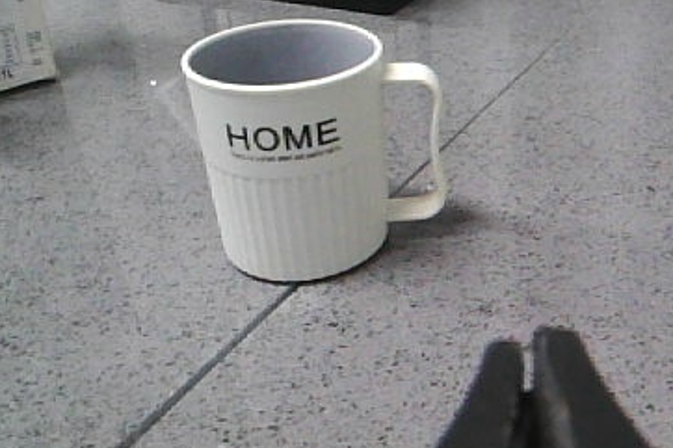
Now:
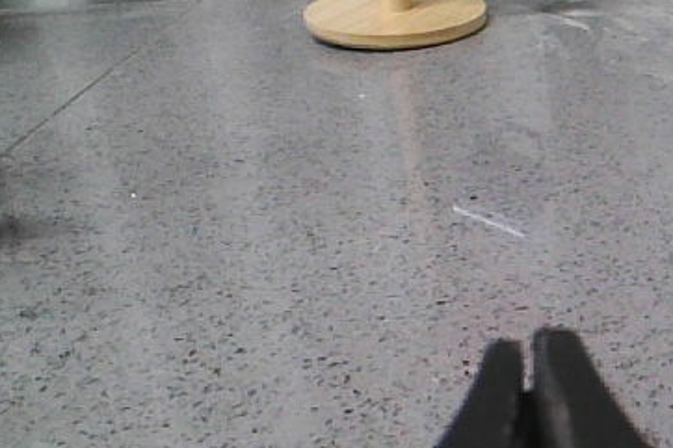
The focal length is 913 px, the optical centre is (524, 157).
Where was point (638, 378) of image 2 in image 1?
out of view
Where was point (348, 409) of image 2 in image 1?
out of view
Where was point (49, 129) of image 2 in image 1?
[496, 110]
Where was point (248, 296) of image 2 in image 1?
[657, 349]
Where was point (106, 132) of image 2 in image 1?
[541, 126]
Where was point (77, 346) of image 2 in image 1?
hidden
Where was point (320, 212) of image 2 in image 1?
out of view
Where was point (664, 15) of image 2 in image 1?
out of view
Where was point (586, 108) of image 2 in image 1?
out of view
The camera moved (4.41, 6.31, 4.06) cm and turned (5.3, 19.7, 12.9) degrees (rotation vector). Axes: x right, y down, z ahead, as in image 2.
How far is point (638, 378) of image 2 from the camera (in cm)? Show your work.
In image 1: out of view, so can't triangulate
Depth ≈ 26.8 cm
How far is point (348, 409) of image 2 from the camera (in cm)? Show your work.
In image 1: out of view, so can't triangulate
Depth ≈ 26.1 cm
